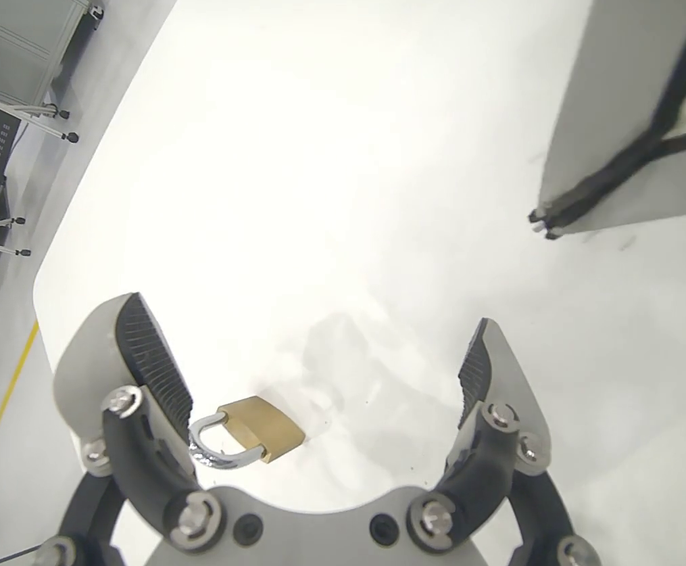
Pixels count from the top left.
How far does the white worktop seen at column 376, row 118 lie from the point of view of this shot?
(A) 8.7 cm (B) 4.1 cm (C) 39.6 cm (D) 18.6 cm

(D)

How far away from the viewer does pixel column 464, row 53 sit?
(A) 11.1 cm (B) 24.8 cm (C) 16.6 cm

(C)

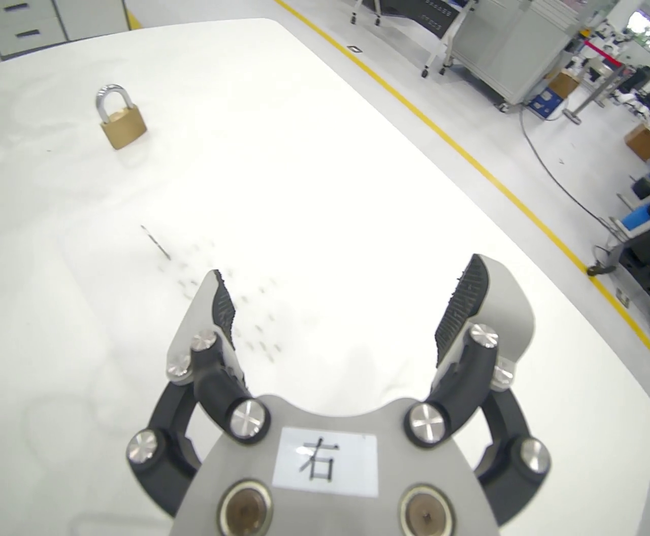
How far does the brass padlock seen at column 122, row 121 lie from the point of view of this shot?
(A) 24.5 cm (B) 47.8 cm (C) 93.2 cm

(A)

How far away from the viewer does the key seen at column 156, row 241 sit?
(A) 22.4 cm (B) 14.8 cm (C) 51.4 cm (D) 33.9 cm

(A)

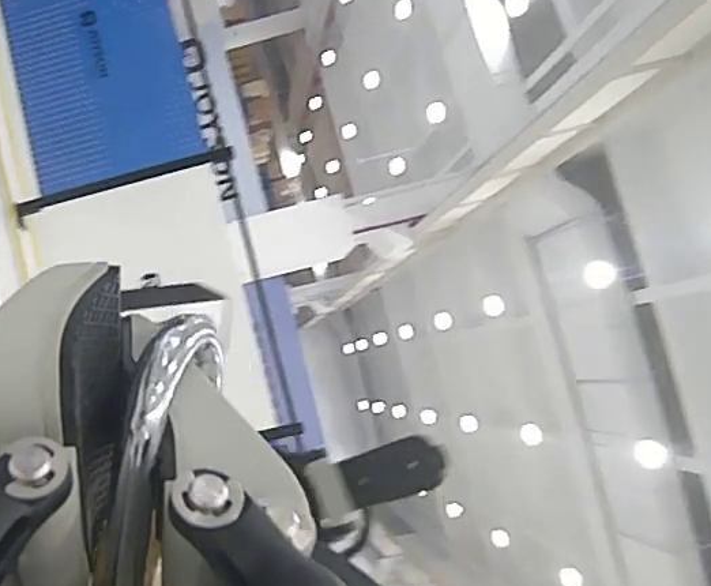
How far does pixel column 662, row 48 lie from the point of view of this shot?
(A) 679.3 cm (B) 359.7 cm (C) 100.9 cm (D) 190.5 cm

(A)

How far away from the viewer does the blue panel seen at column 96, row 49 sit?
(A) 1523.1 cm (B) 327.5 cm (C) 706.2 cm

(B)

